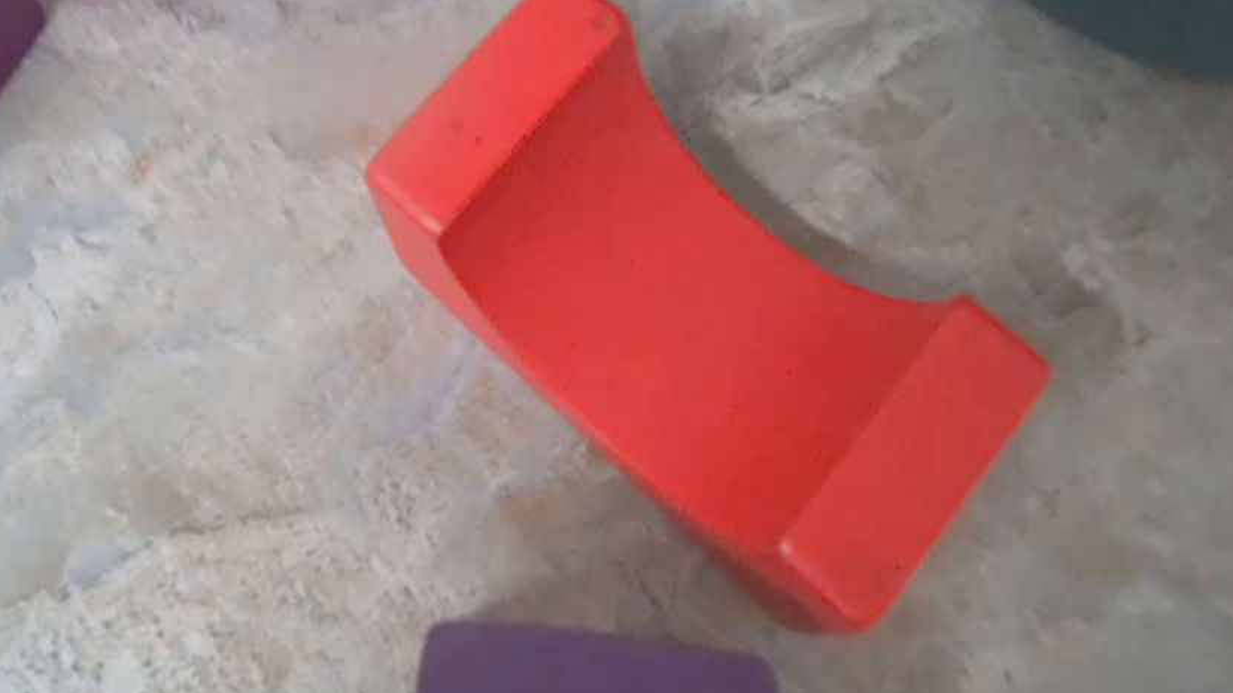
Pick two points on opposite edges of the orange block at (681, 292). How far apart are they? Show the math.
Real span ≈ 6.0 cm
Opposite edges: (440, 88), (950, 520)
Apparent span = √((950 - 440)² + (520 - 88)²) = 668 px
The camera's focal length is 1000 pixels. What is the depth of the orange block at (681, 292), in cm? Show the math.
Distance = focal length · real span / apparent span = 1000 · 6.0 / 668 = 9.0 cm
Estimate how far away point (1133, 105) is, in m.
0.13
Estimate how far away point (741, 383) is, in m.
0.10
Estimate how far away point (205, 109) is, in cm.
13.1
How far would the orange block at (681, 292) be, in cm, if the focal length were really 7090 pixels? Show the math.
Distance = focal length · real span / apparent span = 7090 · 6.0 / 668 = 63.7 cm
